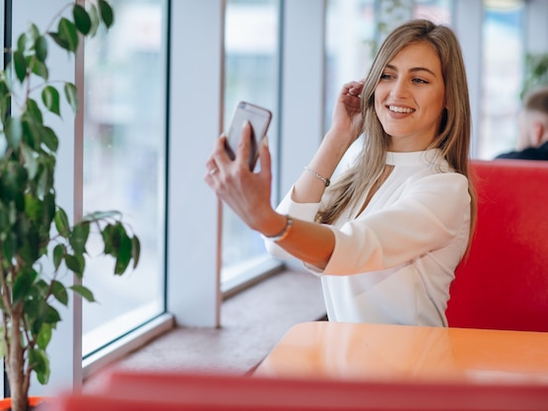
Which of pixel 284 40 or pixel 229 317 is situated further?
pixel 284 40

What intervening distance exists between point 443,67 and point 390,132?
0.68 feet

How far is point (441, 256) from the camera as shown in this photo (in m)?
2.12

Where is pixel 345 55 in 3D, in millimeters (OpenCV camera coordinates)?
(570, -1194, 7061)

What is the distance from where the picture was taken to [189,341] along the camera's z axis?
4.12m

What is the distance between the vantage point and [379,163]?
2.26 meters

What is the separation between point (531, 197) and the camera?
2.79 metres

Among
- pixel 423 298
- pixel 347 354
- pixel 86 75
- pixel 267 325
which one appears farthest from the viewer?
pixel 267 325

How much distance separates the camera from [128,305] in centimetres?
427

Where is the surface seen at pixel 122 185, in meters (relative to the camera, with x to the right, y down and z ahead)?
(-0.71, -0.09, 4.13)

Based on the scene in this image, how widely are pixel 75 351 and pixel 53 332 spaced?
0.36 ft

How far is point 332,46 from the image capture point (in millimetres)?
6815

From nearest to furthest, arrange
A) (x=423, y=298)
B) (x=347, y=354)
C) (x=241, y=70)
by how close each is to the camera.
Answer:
(x=347, y=354) < (x=423, y=298) < (x=241, y=70)

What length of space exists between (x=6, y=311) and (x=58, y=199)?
1.17 metres

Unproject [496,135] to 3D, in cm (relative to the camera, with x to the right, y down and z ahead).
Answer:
(266, -84, 1060)

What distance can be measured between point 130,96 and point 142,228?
656mm

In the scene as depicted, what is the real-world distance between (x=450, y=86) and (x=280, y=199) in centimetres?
410

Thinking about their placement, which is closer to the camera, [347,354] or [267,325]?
[347,354]

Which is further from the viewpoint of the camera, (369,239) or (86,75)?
(86,75)

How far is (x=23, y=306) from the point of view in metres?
1.82

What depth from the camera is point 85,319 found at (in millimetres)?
3752

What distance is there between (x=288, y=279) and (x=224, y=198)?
13.9 feet

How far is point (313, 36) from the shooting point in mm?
5993
